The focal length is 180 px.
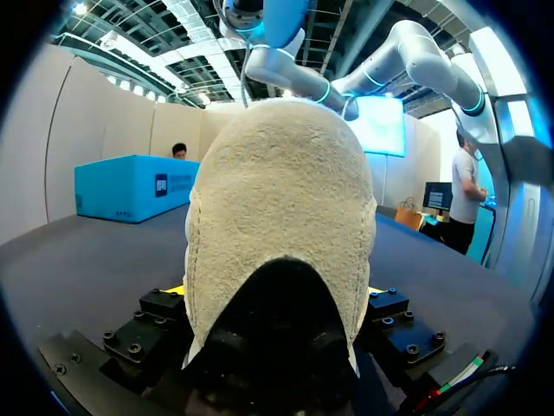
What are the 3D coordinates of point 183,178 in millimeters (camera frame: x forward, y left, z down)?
(506, 280, -102)

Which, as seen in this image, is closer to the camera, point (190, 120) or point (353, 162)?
point (353, 162)

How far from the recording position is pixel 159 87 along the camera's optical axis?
14.157 feet

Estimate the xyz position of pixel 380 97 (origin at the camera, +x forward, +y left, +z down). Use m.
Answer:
(1.407, -1.100, -1.201)

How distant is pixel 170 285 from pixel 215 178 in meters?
0.135

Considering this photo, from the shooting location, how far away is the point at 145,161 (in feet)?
1.013

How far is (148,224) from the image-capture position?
30.3 centimetres

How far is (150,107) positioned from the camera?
165.5 centimetres

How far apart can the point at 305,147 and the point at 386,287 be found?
17.0 cm

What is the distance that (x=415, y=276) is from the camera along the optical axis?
0.164 metres

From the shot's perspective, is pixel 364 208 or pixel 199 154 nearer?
pixel 364 208

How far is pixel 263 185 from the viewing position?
61mm

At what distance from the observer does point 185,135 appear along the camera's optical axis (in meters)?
2.262

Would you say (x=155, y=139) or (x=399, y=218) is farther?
(x=155, y=139)

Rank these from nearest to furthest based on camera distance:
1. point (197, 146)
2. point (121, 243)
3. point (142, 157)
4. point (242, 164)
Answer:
point (242, 164), point (121, 243), point (142, 157), point (197, 146)

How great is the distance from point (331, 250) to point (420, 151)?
2.723 metres

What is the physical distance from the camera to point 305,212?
2.36 inches

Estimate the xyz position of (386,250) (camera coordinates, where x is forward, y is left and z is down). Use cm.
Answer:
(24.9, -17.7, 6.1)

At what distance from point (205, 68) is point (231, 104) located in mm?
3932

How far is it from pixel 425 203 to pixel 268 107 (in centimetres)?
278.2

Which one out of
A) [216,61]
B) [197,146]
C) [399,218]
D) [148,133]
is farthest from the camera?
[216,61]

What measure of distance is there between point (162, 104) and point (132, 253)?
2.597m

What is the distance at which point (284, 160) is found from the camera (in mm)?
62
